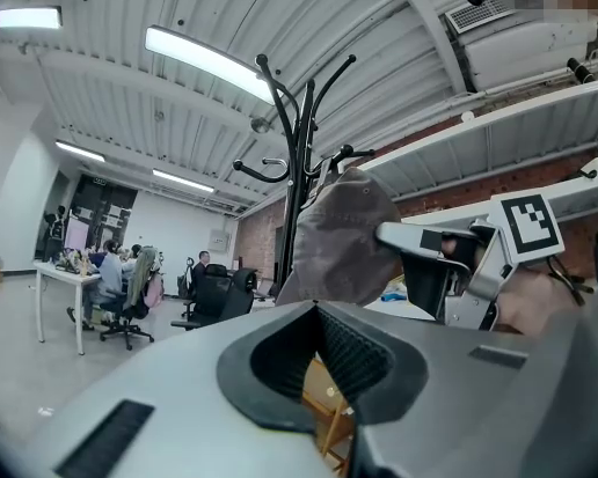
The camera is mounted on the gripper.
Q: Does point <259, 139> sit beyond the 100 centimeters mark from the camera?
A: Yes
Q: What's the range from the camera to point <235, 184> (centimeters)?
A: It's 371.4 centimeters away.
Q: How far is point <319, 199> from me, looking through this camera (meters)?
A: 0.199 meters or so.
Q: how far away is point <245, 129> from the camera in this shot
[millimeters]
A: About 1790 millimeters.
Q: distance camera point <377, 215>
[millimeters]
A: Depth: 191 millimeters.
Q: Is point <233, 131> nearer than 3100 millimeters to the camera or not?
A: Yes
